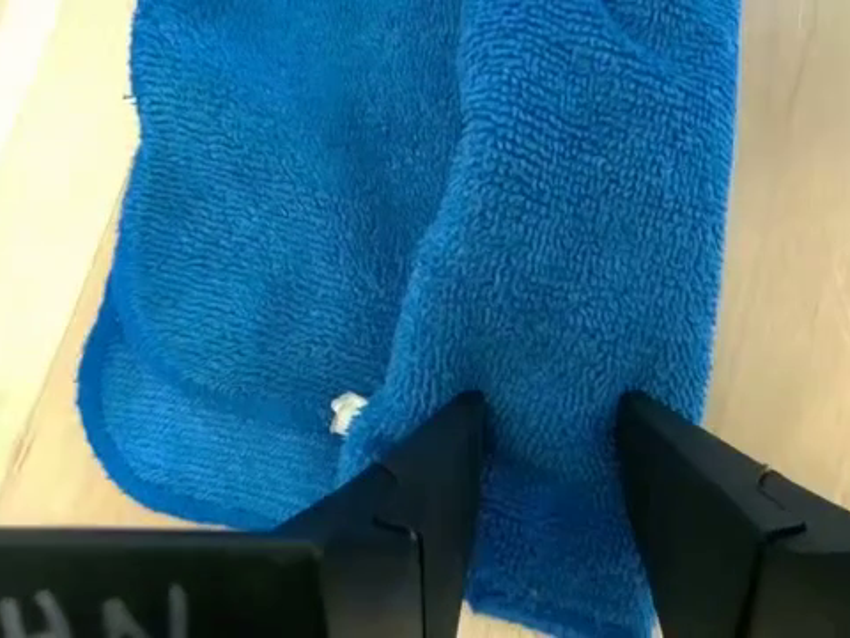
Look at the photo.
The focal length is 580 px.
Report the horizontal and vertical correction that brings the gripper in line with the blue towel @ (514, 231). (in cm) Count right and up as positive.
(-0.7, +3.7)
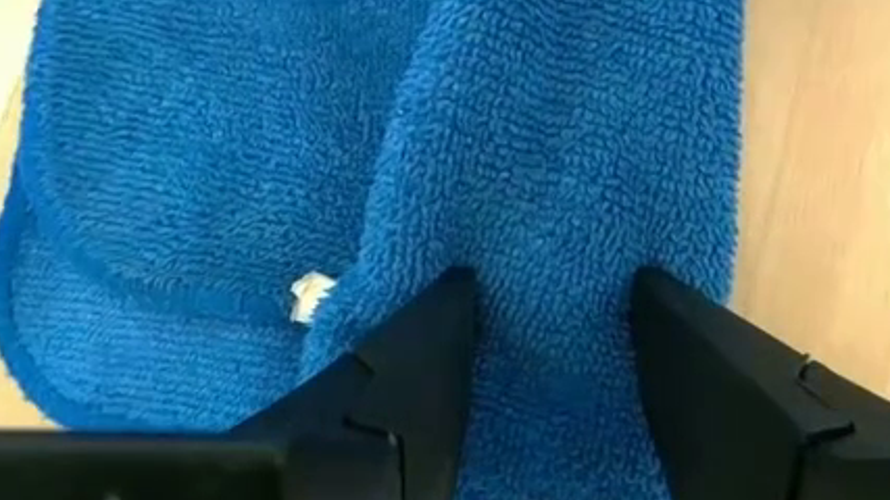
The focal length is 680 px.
Report the horizontal and vertical correction that brings the gripper in line with the blue towel @ (540, 255). (in cm) Use signs: + is right and up.
(-0.3, +1.3)
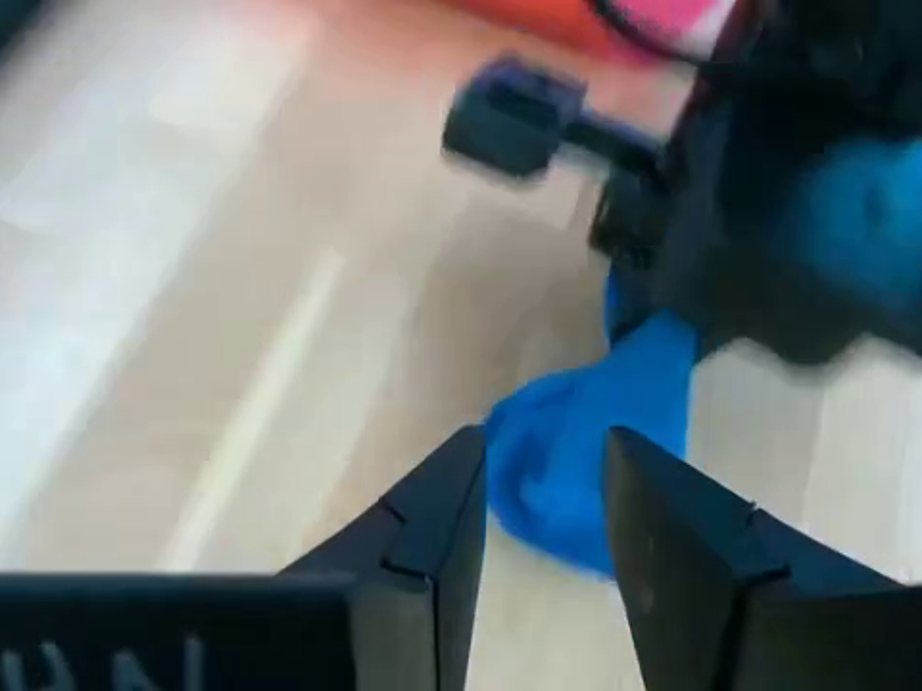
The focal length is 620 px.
Report the horizontal and vertical correction that brings the gripper in line with the blue towel @ (586, 461). (in cm) Positive means right and up.
(+2.2, -5.2)
